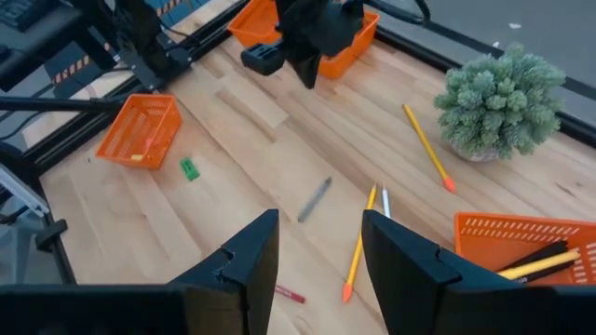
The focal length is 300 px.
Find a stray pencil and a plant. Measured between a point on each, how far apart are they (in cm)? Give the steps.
Stray pencil: pixel (282, 292), depth ≈ 42.2 cm
Plant: pixel (497, 102), depth ≈ 35.3 cm
Gap in the image plane ≈ 35.9 cm
Depth gap = 42.2 - 35.3 = 6.9 cm
Straight-line distance = sqrt(gap in the image plane^2 + depth gap^2) = sqrt(35.9^2 + 6.9^2) = 36.6 cm
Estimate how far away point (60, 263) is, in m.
0.53
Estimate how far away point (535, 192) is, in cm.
41.9
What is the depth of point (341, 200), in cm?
47.4
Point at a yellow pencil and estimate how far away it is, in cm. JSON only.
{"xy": [448, 181], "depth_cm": 44.6}
